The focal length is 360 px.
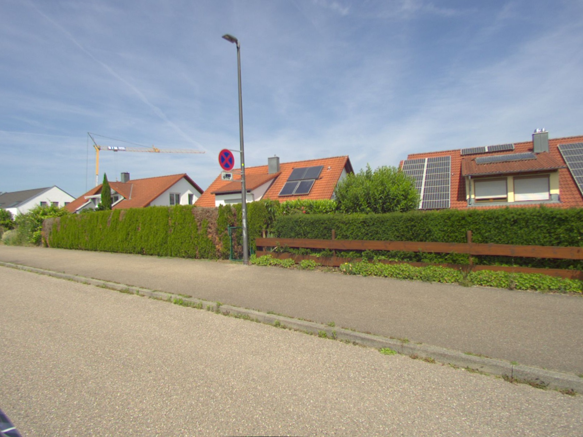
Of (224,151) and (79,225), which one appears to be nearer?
(224,151)

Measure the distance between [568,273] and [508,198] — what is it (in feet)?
49.3

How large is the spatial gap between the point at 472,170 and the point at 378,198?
12.8 metres

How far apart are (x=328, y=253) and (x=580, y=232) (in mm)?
4635

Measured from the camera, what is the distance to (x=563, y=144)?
22.3 m

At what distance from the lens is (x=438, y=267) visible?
23.9 ft

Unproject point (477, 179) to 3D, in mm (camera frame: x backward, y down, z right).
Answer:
(-20067, -2020, 9863)

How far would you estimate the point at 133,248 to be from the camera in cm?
1391

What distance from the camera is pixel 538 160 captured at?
20.2 meters

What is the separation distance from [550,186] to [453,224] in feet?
49.4

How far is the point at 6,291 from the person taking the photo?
7.95 m

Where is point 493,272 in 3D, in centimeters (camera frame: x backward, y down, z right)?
(-674, 93, 359)

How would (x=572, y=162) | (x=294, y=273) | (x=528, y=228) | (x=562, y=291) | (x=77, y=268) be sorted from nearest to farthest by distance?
(x=562, y=291)
(x=528, y=228)
(x=294, y=273)
(x=77, y=268)
(x=572, y=162)

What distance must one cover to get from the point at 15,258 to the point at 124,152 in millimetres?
56851

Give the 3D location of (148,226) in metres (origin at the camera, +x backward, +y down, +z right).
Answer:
(-13.29, 0.28, -5.38)

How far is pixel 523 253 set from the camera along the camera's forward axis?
6.56m

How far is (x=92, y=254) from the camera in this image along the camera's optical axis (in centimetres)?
1537

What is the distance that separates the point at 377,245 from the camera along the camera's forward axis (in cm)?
807

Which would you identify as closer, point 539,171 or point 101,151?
point 539,171

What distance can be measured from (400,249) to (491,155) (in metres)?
19.7

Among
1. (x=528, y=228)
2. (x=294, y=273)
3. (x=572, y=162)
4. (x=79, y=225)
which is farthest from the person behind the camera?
(x=572, y=162)

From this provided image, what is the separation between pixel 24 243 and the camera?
21.9 m

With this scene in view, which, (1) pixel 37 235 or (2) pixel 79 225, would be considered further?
(1) pixel 37 235
